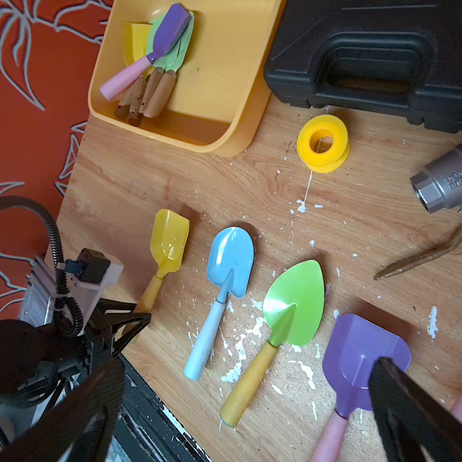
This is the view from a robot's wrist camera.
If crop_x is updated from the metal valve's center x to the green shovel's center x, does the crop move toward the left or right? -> left
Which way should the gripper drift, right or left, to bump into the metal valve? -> right
